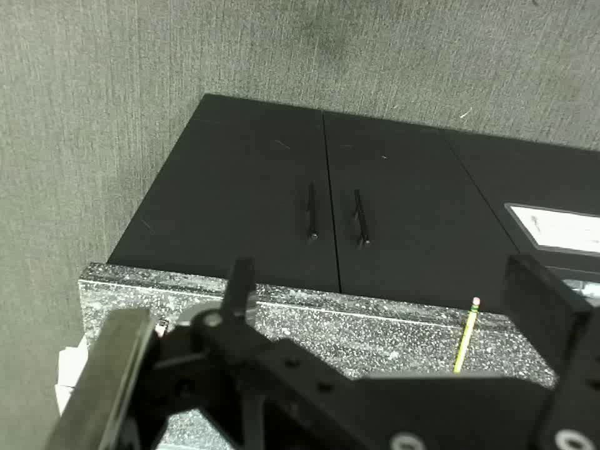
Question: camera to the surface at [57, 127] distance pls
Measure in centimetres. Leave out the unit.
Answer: 128.5

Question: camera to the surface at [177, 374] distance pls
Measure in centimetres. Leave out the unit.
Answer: 11.0

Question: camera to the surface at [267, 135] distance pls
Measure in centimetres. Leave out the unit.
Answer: 101.5

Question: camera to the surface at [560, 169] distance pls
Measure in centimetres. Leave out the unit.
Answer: 109.9

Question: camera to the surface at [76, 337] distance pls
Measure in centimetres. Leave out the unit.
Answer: 169.6

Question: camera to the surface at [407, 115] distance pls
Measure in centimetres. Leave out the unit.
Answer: 126.6

